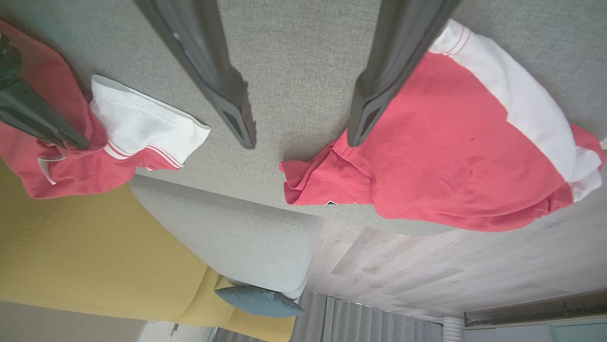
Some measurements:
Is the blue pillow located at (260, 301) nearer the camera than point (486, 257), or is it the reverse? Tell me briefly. Point (486, 257) is closest.
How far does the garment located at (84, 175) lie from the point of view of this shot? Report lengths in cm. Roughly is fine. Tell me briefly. Around 28 centimeters.
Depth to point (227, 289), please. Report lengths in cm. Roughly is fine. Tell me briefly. 157 centimeters, roughly.
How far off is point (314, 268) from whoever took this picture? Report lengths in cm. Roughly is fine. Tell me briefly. Maybe 220 centimeters.
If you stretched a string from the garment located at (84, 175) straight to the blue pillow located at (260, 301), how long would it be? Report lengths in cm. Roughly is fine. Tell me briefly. It's about 149 centimeters.
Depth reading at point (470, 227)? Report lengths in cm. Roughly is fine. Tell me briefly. It's about 28 centimeters away.
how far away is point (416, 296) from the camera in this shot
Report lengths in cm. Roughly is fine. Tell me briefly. Roughly 219 centimeters from the viewpoint.
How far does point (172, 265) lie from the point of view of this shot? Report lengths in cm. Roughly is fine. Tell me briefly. Estimated at 105 centimeters.
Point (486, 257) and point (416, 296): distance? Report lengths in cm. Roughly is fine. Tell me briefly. Roughly 123 centimeters in a straight line.
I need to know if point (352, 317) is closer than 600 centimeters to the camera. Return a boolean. True
